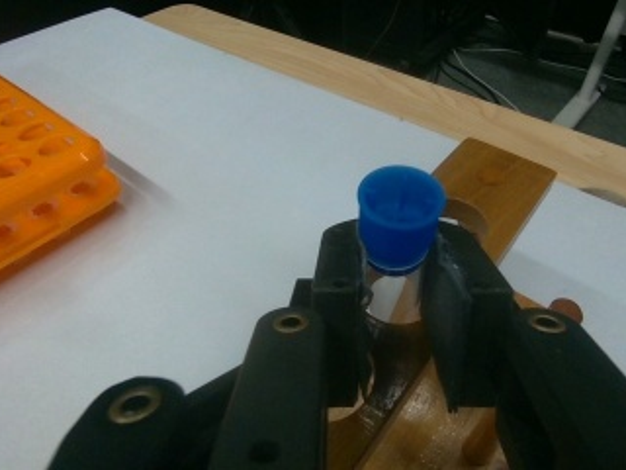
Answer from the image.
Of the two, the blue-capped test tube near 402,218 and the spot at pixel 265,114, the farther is the spot at pixel 265,114.
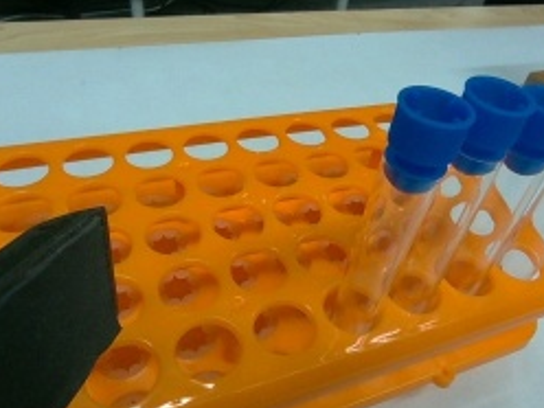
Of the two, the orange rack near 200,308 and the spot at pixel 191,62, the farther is the spot at pixel 191,62.
